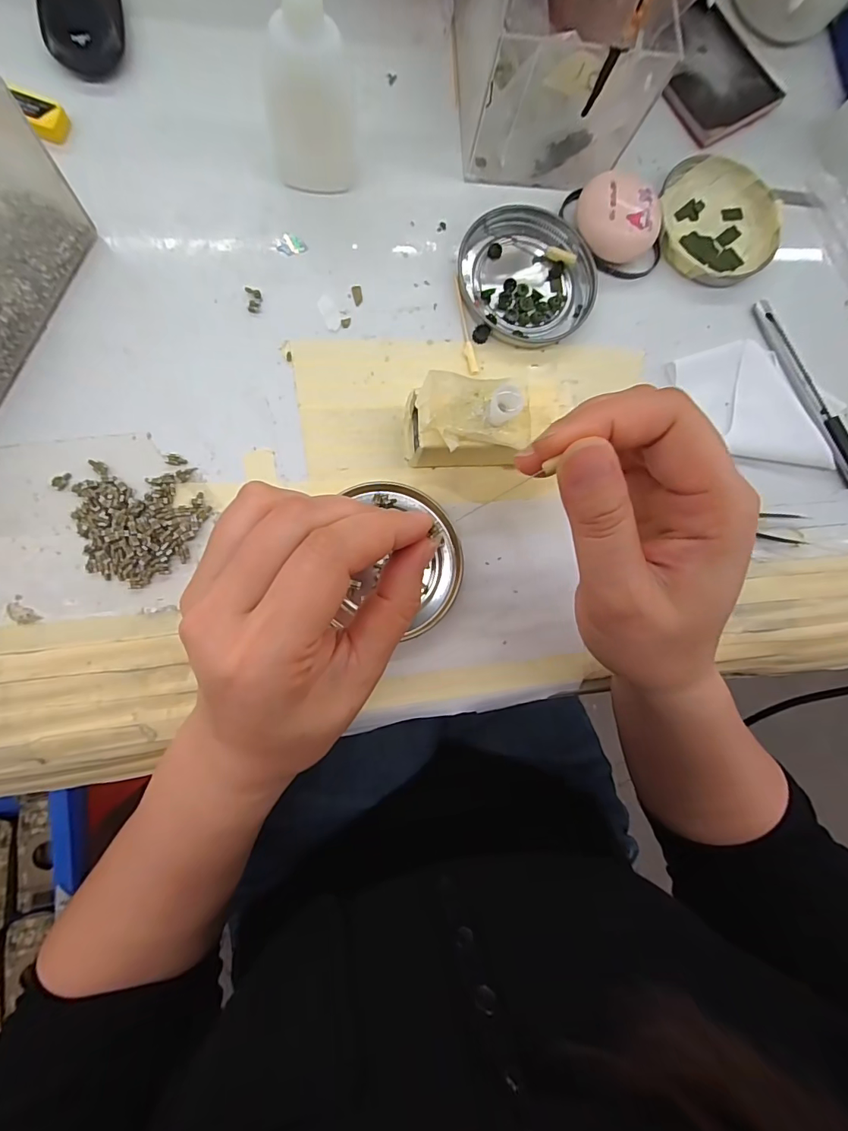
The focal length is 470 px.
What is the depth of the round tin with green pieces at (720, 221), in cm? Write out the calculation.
Edge pixels: (718, 155), (718, 287)
True span ≈ 8.1 cm
Apparent span = 287 − 155 = 132 px
Depth = focal length × true span ÷ apparent span = 470 × 8.1 ÷ 132 = 28.8 cm
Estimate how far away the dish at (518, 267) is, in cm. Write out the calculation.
Edge pixels: (526, 205), (526, 348)
True span ≈ 8.1 cm
Apparent span = 348 − 205 = 143 px
Depth = focal length × true span ÷ apparent span = 470 × 8.1 ÷ 143 = 26.6 cm
